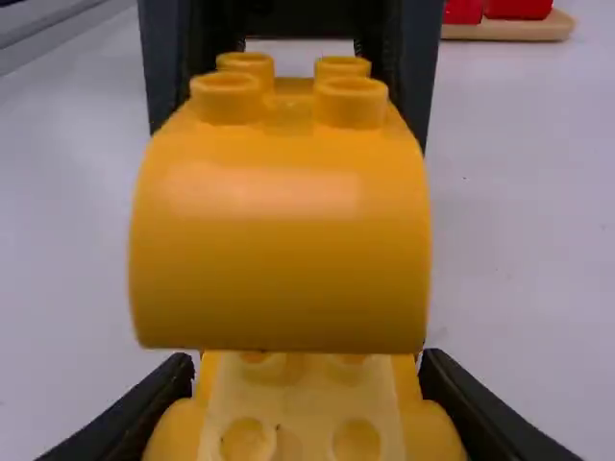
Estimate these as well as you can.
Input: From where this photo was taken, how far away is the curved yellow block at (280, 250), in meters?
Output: about 0.041 meters
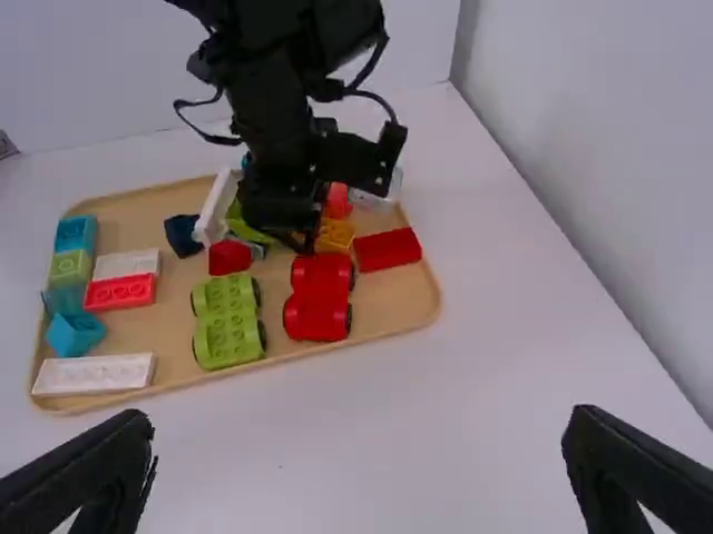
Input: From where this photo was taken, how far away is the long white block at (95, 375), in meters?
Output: about 0.379 meters
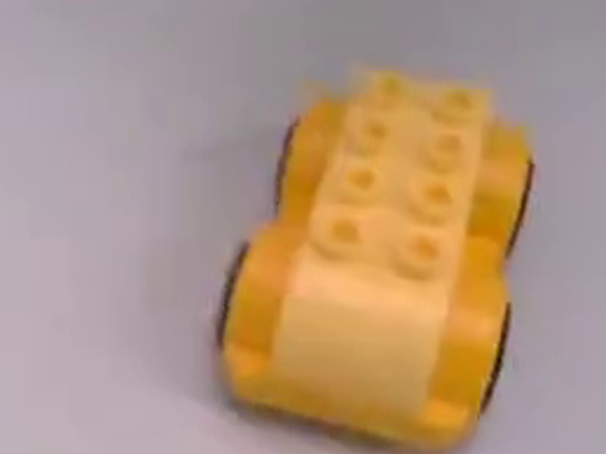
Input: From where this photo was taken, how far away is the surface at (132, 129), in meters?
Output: about 0.270 meters
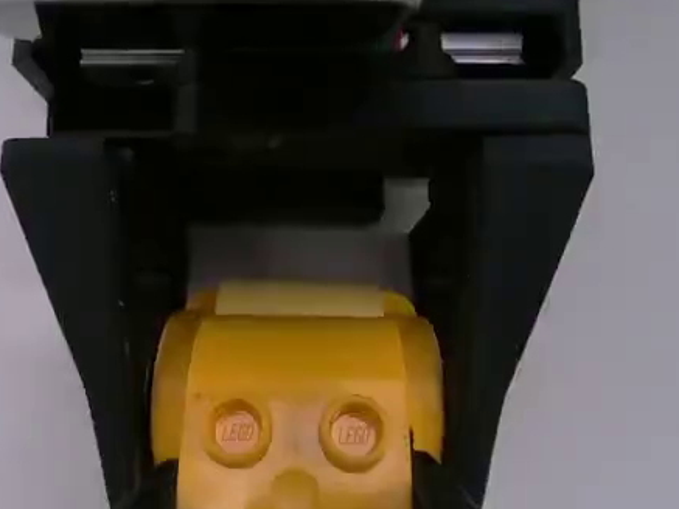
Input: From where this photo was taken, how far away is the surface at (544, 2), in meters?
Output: about 0.107 meters
